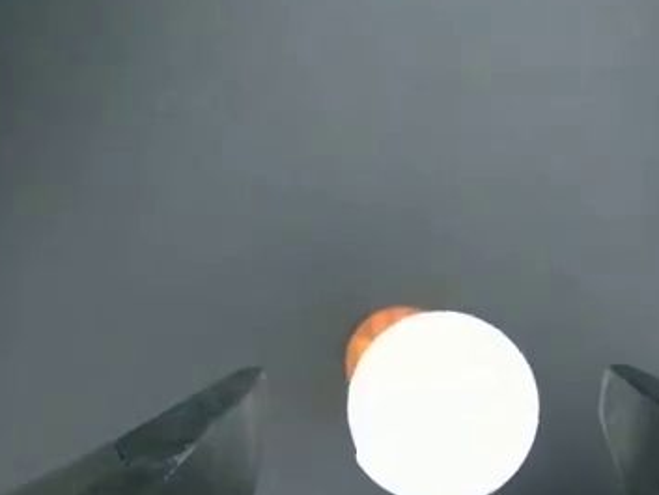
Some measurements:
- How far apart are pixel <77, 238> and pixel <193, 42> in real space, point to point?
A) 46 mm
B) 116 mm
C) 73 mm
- C
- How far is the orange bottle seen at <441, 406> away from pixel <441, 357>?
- 11 mm
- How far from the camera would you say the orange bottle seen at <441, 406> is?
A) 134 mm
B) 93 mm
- A
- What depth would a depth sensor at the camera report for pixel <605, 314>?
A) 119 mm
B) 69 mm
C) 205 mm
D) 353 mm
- C
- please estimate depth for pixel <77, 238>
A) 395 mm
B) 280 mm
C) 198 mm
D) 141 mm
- C
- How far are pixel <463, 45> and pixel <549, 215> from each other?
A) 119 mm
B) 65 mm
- B
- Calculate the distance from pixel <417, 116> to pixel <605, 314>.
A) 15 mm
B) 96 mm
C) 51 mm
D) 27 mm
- B
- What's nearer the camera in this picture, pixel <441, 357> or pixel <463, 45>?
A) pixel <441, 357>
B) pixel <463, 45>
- A
